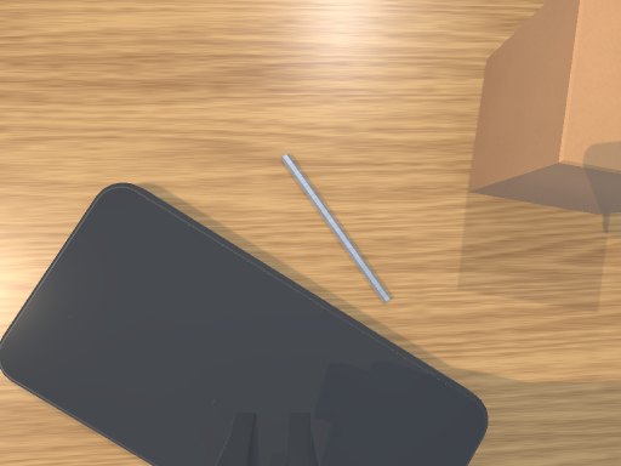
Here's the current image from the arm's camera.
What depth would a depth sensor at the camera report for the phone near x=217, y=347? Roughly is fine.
Approx. 13 cm.
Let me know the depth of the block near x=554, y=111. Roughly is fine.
Approx. 10 cm.
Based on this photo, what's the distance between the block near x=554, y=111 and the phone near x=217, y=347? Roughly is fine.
Approx. 12 cm.
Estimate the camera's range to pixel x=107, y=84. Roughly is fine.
Approx. 14 cm.
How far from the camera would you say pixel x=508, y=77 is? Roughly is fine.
Approx. 13 cm.
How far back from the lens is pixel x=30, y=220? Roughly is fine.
Approx. 14 cm.
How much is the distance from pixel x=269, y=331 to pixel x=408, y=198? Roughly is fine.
Approx. 7 cm.
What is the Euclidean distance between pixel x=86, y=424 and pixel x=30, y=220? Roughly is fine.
Approx. 7 cm.
